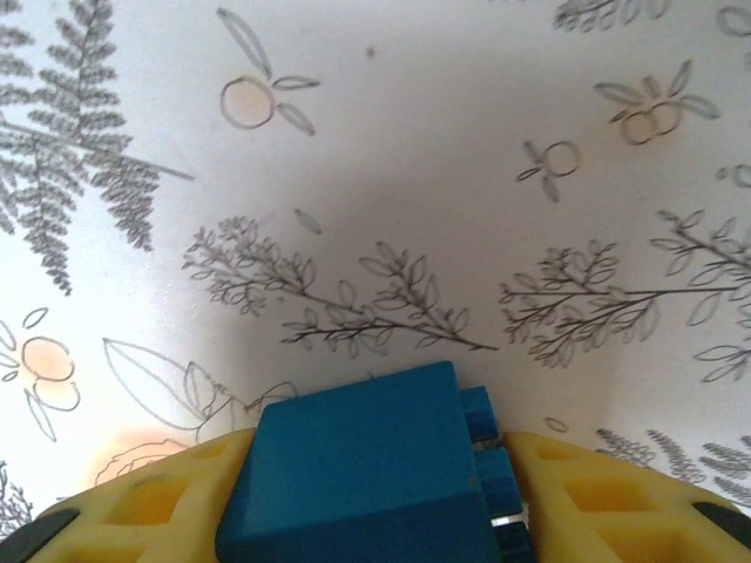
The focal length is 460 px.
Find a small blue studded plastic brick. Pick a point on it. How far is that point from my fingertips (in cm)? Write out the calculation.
Where the fingertips would meet: at (384, 455), depth ≈ 9.3 cm
Small blue studded plastic brick: at (365, 470), depth ≈ 7.3 cm
Forward = object depth - fingertip depth = 7.3 - 9.3 = -2.0 cm
Right of the fingertips ≈ -0.3 cm
Down from the fingertips ≈ -0.5 cm
Total distance = sqrt(forward^2 + right^2 + down^2) = sqrt((-2.0)^2 + (-0.3)^2 + (-0.5)^2) = 2.1 cm
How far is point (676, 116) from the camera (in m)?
0.072
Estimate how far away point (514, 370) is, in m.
0.089
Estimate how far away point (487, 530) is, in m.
0.067
